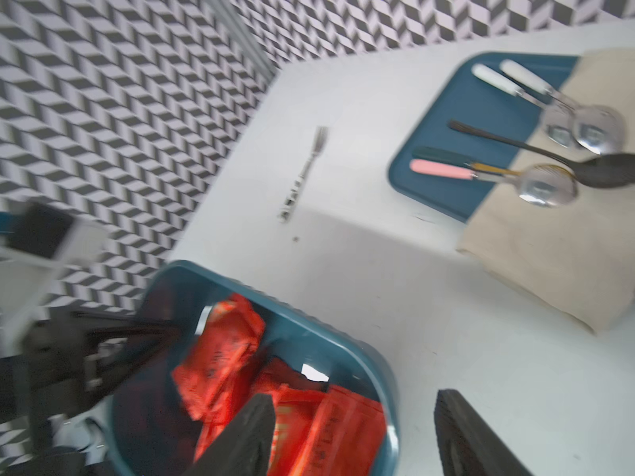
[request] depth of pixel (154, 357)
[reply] Close to 10.5 inches.
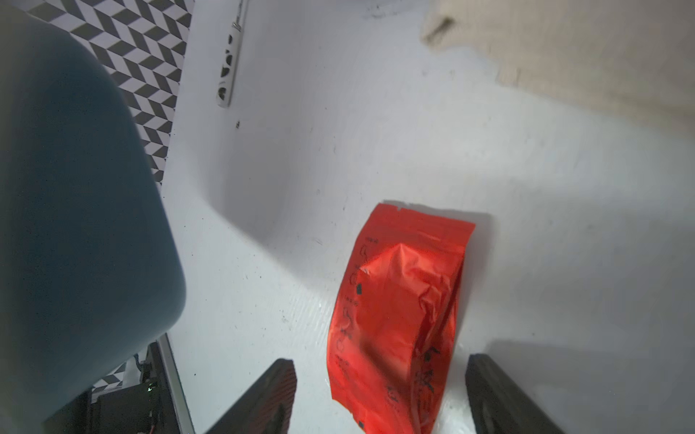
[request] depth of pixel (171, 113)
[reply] Close to 20.1 inches.
